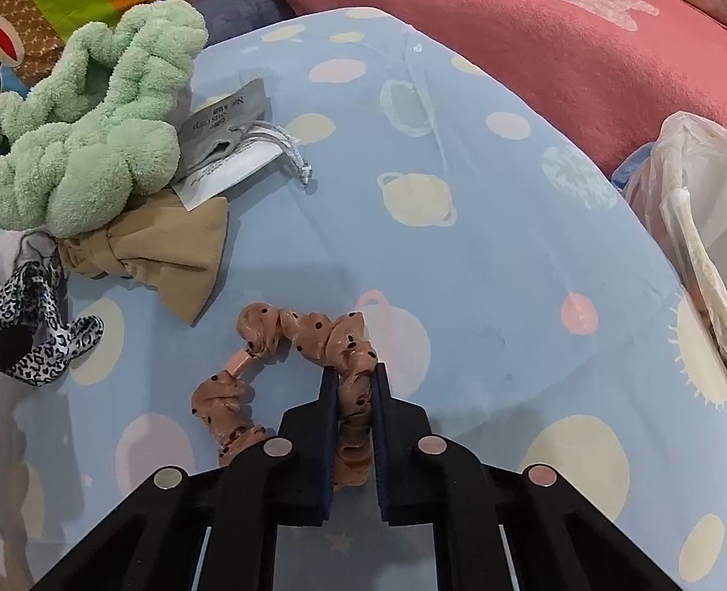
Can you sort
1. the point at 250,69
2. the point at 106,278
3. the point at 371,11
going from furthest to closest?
1. the point at 371,11
2. the point at 250,69
3. the point at 106,278

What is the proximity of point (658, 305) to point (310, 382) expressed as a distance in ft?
0.54

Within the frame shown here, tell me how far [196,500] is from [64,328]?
161mm

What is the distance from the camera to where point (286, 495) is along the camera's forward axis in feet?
0.22

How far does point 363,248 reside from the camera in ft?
0.52

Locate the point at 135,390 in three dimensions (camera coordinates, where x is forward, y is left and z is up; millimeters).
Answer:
(141, 108, -45)

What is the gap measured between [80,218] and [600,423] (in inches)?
9.25

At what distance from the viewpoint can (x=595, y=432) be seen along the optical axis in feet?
0.36

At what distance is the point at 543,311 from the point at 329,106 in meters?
0.19

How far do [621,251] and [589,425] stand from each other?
0.292ft

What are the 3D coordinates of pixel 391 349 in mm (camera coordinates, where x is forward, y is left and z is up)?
(137, -11, -21)

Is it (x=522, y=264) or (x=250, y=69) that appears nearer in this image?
(x=522, y=264)

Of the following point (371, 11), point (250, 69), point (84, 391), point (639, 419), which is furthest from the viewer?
point (371, 11)

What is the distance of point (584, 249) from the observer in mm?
147

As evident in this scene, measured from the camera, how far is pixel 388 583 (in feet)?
0.32

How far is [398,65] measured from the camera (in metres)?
0.24

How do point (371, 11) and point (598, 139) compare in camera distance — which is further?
point (371, 11)

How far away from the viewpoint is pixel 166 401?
13.7cm

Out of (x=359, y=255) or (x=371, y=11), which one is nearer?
(x=359, y=255)

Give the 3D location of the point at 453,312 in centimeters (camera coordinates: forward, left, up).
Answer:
(14.1, -3.6, -0.7)

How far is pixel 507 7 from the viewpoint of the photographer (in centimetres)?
25.3

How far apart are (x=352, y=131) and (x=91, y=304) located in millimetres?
190

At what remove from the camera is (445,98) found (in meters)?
0.21
